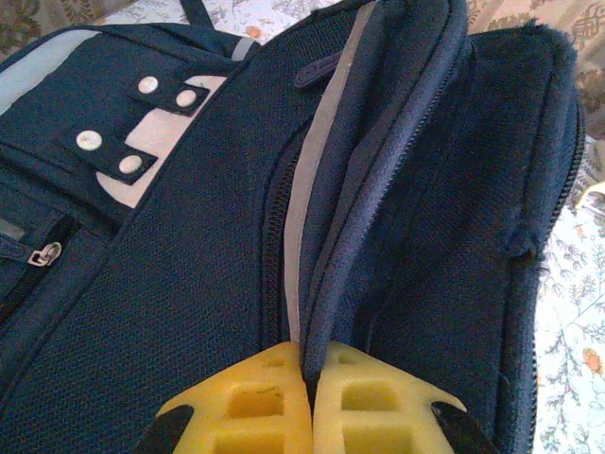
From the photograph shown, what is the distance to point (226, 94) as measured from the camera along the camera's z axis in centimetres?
19.8

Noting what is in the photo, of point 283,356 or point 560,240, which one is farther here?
point 560,240

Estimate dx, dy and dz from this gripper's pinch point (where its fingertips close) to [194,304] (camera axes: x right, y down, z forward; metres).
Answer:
(-0.047, -0.003, 0.055)

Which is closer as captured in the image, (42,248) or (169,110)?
(42,248)

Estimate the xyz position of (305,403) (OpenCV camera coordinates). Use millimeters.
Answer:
(0, 31, 65)

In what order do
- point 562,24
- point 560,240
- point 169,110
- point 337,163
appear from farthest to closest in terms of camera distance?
point 562,24
point 560,240
point 169,110
point 337,163

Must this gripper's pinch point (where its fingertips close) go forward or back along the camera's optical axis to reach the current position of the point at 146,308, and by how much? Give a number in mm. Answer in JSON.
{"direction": "forward", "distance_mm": 58}

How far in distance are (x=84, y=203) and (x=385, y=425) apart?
0.213 meters

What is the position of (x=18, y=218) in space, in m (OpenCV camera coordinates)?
(-0.159, -0.005, 0.202)

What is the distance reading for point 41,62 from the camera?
0.256 meters

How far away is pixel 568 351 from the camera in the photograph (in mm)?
336

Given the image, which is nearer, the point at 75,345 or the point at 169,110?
the point at 75,345

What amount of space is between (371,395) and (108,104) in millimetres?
254

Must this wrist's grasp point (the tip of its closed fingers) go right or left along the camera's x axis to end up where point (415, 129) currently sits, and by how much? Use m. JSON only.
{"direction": "right", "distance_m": 0.021}

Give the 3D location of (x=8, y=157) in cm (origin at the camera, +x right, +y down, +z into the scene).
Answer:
(-17.4, -4.1, 21.3)

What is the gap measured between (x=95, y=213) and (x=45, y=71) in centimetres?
12.3

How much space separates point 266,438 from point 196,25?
46.9cm

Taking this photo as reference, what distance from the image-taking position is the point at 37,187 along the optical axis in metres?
0.212

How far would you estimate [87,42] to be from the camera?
27.3cm

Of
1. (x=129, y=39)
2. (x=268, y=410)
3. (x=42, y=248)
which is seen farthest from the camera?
(x=129, y=39)

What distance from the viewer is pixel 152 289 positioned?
156mm

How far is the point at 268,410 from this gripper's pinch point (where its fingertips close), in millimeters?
24

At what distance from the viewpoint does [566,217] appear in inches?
16.34

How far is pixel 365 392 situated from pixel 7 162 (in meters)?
0.245

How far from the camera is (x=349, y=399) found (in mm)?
71

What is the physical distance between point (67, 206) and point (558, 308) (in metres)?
0.420

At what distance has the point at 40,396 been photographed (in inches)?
5.48
